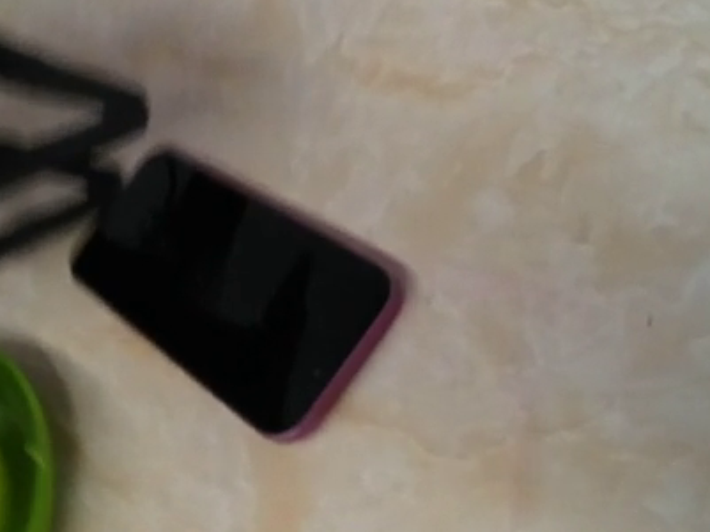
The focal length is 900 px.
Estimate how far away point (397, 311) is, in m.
0.307
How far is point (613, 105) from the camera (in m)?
0.299
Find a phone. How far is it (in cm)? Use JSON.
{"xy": [268, 304], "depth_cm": 32.8}
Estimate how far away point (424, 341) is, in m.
0.298
